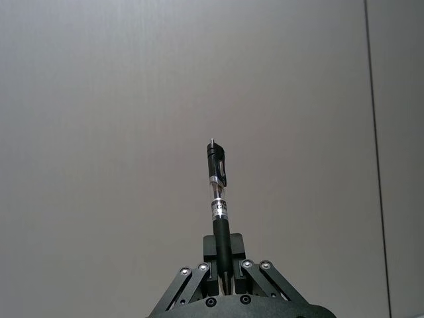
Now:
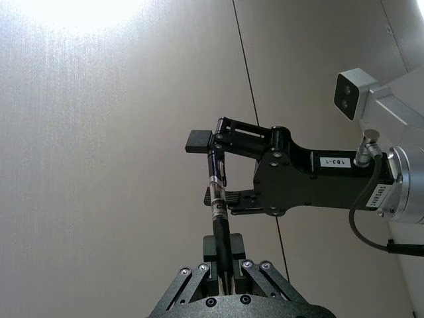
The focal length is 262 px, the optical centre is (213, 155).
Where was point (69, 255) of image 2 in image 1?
[171, 142]
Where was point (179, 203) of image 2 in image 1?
[271, 102]
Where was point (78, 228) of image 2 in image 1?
[177, 119]
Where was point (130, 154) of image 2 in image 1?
[222, 48]
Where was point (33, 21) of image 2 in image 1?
out of view
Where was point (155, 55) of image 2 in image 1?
out of view
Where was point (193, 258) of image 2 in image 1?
[283, 157]
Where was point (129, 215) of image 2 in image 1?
[222, 110]
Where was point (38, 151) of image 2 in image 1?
[136, 43]
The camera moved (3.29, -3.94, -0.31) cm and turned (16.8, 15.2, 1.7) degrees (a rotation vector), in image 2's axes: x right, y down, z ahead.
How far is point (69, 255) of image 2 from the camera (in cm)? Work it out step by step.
In image 1: (171, 142)
Lens distortion: small
Without the rotation = (171, 142) rotated by (-16.8, -15.2, -1.7) degrees = (92, 225)
Shift in y = 225 - 255 = -30 px
Pixels from centre = 225 - 155 = 70 px
Depth = (focal length · move down - pixels from centre · move ahead) / shift = (262 · (-3.94) - 70 · (-0.31)) / (-30) = (-1032.28 - (-21.7)) / (-30) = -1010.58 / (-30) = 33.7 cm
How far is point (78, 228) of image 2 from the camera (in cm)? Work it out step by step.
In image 1: (177, 119)
Lens distortion: small
Without the rotation = (177, 119) rotated by (-16.8, -15.2, -1.7) degrees = (101, 199)
Shift in y = 199 - 228 = -29 px
Pixels from centre = 199 - 155 = 44 px
Depth = (focal length · move down - pixels from centre · move ahead) / shift = (262 · (-3.94) - 44 · (-0.31)) / (-29) = (-1032.28 - (-13.64)) / (-29) = -1018.64 / (-29) = 35.1 cm
